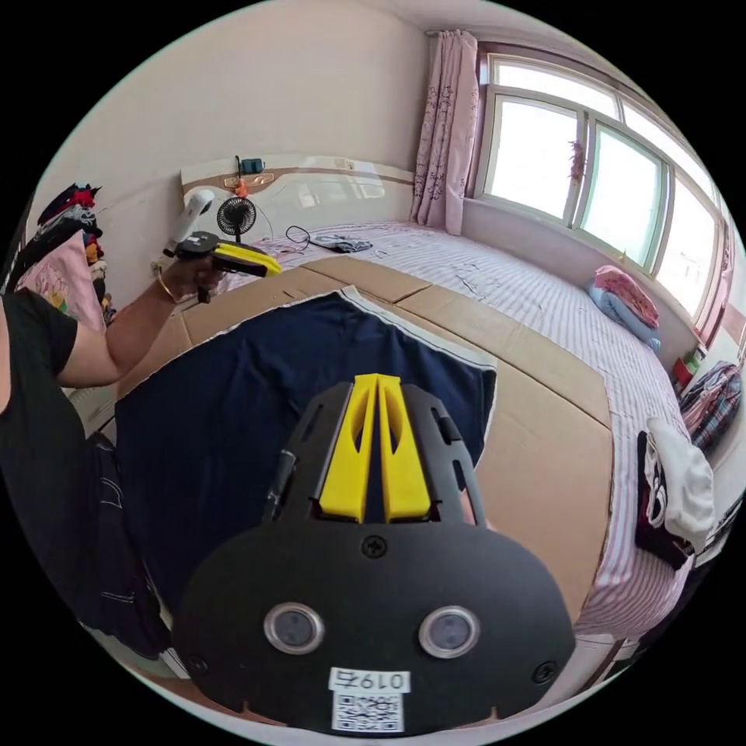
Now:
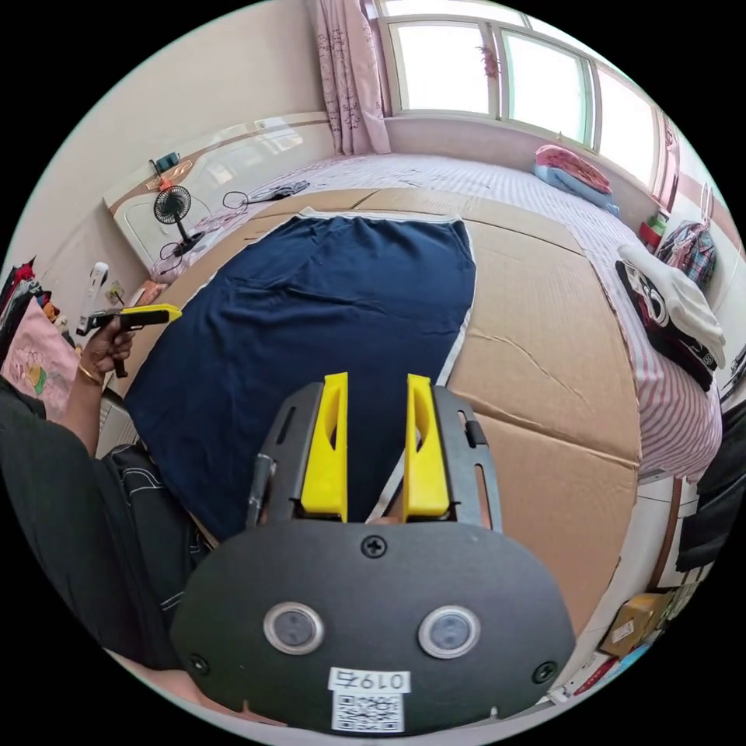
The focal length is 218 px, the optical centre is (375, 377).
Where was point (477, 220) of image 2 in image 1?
[512, 363]
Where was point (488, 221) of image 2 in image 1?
[523, 366]
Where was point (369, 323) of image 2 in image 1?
hidden
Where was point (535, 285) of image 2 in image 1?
[539, 478]
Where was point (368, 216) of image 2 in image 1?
[404, 327]
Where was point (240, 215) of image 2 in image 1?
[296, 254]
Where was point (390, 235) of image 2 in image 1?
[414, 367]
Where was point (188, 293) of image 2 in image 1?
[207, 333]
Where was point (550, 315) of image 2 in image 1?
[536, 522]
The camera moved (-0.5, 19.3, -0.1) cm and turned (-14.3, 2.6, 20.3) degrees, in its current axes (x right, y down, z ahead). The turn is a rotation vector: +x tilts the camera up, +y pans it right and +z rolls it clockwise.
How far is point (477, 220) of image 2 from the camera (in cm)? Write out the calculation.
In image 1: (512, 363)
Lens distortion: too large to triangulate
Depth by eye ≈ 56.3 cm
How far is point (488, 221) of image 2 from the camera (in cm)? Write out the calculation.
In image 1: (523, 366)
Lens distortion: too large to triangulate
Depth by eye ≈ 56.1 cm
